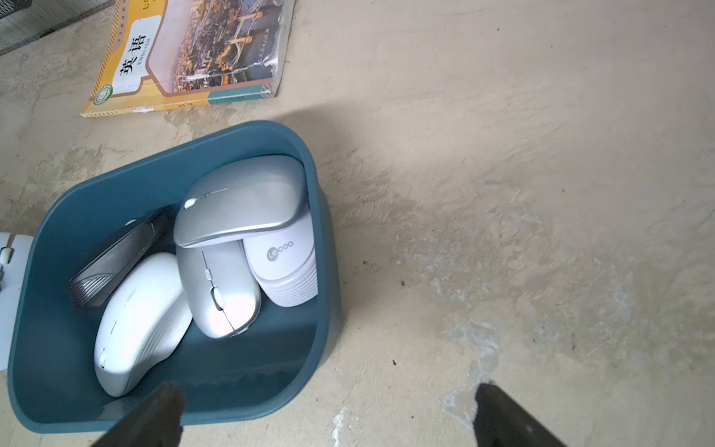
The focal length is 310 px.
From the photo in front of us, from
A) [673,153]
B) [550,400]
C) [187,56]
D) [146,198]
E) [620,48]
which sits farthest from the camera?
[187,56]

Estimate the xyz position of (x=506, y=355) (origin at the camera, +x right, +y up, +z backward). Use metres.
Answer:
(0.086, -0.072, -0.190)

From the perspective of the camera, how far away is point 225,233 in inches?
7.94

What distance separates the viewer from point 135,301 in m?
0.227

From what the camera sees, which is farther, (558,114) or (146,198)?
(146,198)

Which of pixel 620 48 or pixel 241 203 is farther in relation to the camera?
pixel 620 48

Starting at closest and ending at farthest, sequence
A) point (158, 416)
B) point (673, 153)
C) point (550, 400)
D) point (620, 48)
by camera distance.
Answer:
point (158, 416)
point (550, 400)
point (673, 153)
point (620, 48)

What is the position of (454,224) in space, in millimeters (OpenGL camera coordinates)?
(64, -1, -218)

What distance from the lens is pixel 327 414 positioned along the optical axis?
0.664 feet

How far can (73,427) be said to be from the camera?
17.1 cm

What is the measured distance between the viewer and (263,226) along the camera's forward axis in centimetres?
19.6

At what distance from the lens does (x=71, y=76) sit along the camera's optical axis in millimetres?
396

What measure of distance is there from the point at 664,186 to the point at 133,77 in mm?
478

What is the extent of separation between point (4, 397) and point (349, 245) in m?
0.378

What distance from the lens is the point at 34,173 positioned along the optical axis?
14.14 inches

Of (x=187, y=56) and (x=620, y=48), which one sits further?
(x=187, y=56)

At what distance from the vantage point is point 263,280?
20.9cm

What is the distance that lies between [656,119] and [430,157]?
13.1 cm

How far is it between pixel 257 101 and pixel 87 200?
16.9 cm

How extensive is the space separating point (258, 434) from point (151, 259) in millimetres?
154

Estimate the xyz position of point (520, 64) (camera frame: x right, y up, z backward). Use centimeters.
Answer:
(11.6, 10.7, -23.9)

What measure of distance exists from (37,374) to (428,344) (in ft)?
0.940

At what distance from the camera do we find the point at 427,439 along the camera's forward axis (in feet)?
0.611
